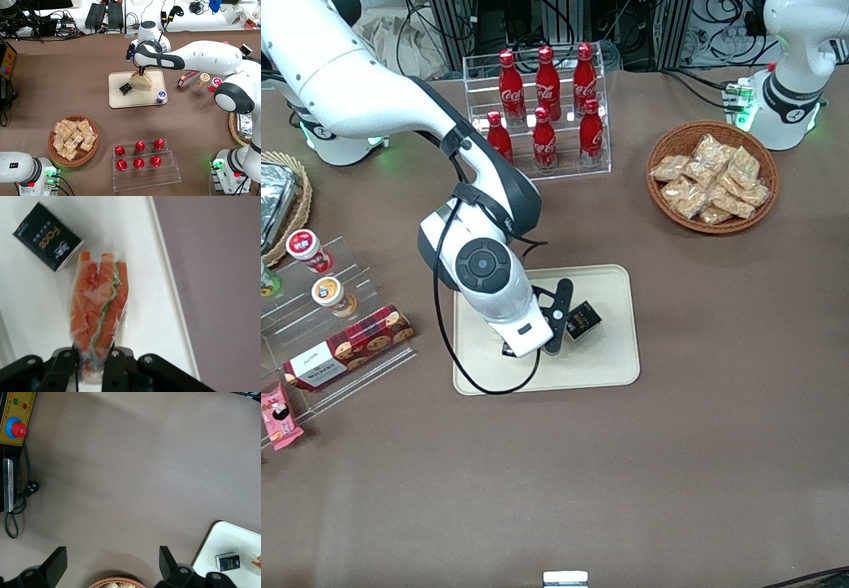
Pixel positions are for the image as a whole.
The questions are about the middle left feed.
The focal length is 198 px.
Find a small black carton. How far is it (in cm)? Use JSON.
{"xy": [48, 242], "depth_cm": 24.2}
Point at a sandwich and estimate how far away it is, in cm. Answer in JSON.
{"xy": [98, 310], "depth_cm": 13.0}
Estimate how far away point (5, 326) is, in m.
0.29
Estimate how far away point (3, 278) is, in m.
0.28
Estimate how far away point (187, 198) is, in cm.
25.3
